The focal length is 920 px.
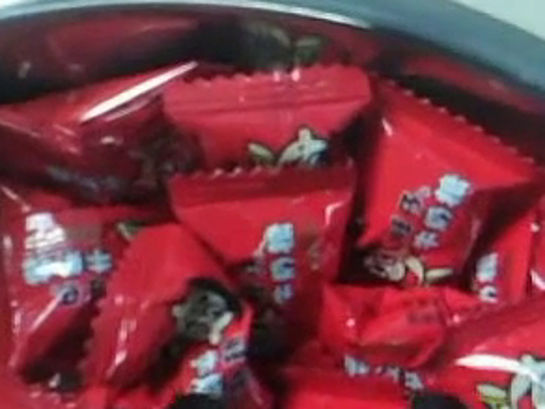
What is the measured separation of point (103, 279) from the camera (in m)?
0.148

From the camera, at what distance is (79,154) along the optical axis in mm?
146

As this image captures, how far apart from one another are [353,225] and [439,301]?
1.8cm

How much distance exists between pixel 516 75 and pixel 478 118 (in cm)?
1.1

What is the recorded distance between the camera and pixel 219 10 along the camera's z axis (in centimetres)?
13.7

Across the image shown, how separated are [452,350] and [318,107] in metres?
0.041

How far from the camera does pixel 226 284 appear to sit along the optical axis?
135 millimetres

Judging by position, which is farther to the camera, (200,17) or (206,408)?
(200,17)

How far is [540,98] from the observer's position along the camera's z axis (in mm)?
132

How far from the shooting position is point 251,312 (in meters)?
0.137

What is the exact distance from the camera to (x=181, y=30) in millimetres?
143

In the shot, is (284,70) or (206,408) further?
(284,70)

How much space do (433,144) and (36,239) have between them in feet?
0.213

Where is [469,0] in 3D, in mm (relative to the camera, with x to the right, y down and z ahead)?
(37, -38, 172)

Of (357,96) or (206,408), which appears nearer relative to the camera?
(206,408)

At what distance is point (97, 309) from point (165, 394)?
1.9 cm

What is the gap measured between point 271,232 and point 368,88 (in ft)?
0.087

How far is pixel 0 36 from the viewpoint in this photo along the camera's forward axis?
140 millimetres

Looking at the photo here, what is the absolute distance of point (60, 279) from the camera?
14.8 centimetres

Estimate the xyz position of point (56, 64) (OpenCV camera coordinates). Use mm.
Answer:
(-34, -22, 149)

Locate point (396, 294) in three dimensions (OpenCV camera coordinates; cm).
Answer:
(2.0, 1.4, 14.6)
